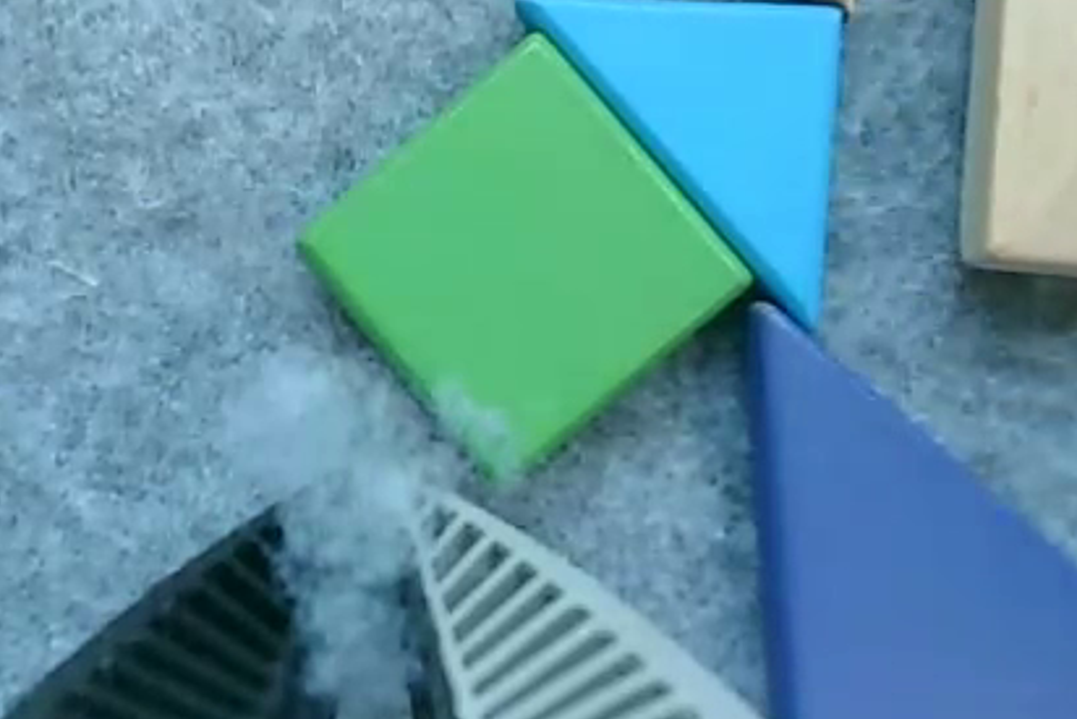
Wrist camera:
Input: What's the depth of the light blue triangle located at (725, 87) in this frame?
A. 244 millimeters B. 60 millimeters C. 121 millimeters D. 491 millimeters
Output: C.
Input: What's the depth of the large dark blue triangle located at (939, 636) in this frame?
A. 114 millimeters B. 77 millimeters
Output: A.
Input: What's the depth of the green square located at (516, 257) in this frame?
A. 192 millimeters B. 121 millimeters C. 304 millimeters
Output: B.
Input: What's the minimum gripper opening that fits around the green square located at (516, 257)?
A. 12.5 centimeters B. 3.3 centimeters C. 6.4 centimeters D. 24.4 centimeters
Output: B.
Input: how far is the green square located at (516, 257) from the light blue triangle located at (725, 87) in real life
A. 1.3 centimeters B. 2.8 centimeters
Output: B.
